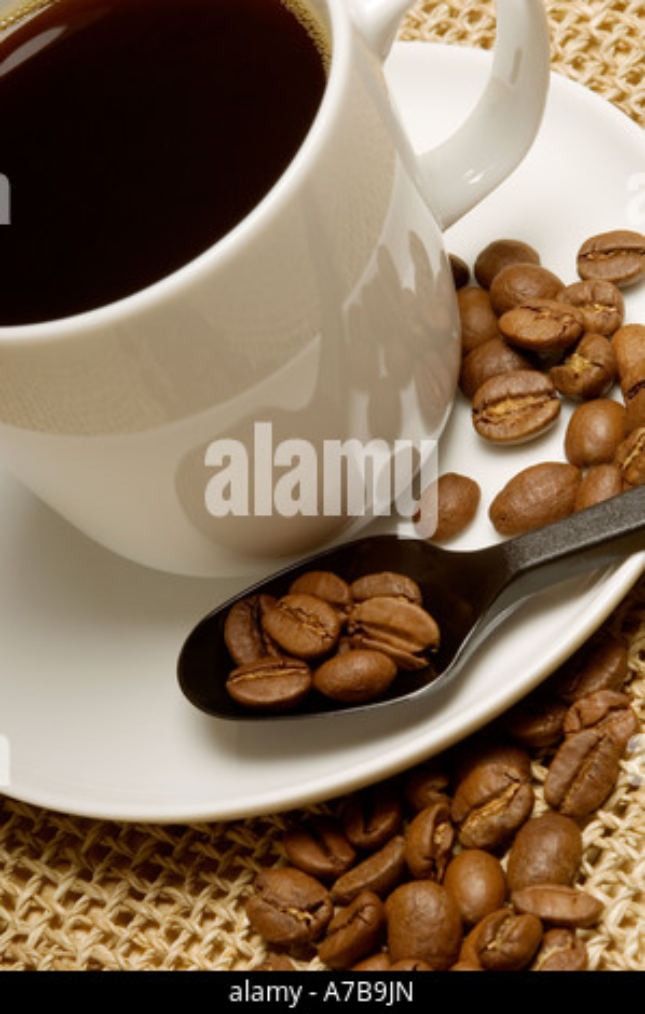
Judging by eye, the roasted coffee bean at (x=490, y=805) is 284 millimeters from the camera.
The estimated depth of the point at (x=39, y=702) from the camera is 306 millimeters.
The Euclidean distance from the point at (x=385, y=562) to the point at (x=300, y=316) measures 43 millimeters.
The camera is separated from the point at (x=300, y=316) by 267 millimeters.
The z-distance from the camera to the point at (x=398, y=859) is 284 millimeters.
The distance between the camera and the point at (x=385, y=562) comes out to 294 millimeters.
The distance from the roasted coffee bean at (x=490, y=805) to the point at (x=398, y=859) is 14 millimeters.
